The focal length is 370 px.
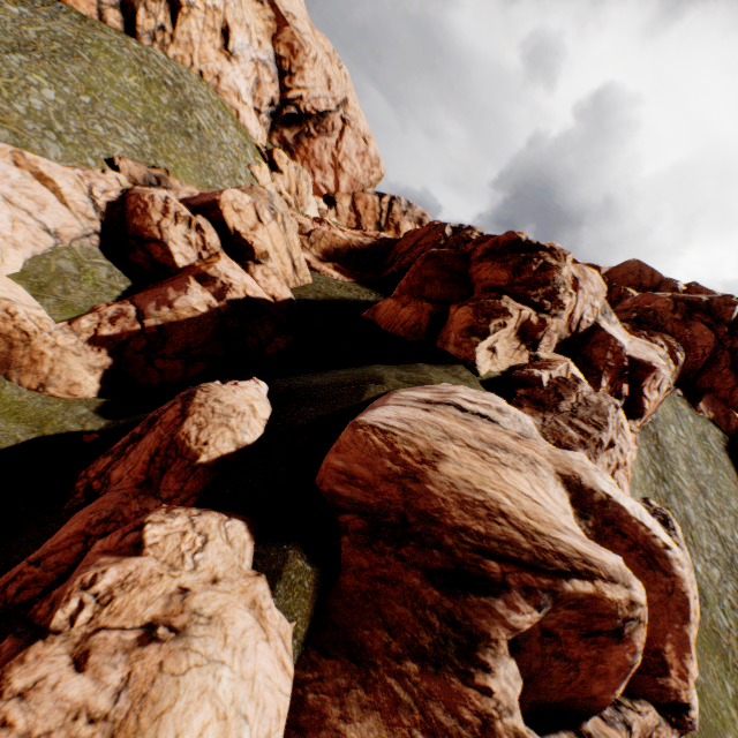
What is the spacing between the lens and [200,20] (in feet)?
133

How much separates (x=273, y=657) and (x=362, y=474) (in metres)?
2.88

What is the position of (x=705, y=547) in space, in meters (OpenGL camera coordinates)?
(26.36, -13.97, -28.94)

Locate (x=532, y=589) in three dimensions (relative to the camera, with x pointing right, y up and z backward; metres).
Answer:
(2.18, -2.95, -4.93)

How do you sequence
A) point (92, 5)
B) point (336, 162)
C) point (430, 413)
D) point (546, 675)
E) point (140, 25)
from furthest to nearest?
point (336, 162) → point (140, 25) → point (92, 5) → point (430, 413) → point (546, 675)

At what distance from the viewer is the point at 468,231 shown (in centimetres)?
4203

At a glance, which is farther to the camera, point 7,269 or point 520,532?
point 7,269

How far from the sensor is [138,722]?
3336 mm

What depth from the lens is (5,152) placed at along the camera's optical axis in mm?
19344

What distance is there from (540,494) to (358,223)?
6821 cm

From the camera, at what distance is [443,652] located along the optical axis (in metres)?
4.52

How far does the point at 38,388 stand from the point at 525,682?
704 inches

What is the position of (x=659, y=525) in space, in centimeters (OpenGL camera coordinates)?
(612, -329, -778)

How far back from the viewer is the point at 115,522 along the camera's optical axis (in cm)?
700

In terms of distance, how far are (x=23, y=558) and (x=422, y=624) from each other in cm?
838

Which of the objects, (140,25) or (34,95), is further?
(140,25)

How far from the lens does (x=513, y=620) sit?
4719 mm

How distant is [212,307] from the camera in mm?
20094

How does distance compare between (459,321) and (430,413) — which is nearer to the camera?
(430,413)

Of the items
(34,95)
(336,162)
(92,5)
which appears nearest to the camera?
(34,95)

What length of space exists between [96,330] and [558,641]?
20.6 metres

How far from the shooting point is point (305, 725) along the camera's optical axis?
4.06 meters

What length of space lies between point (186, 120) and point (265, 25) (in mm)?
28571
